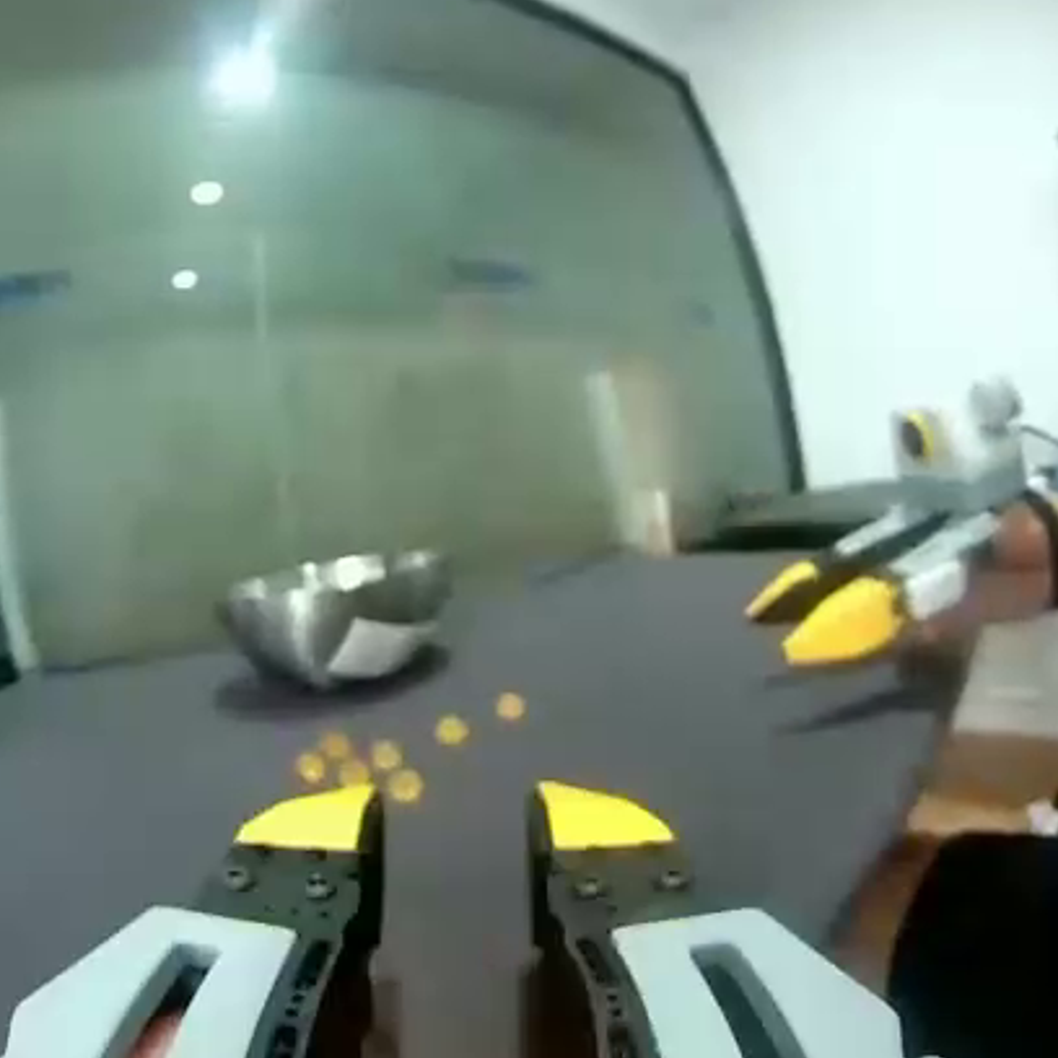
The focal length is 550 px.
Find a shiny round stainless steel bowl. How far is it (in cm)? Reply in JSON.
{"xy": [346, 621], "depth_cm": 35.5}
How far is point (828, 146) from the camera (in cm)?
101.5
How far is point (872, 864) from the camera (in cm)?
12.1
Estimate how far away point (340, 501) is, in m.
0.788
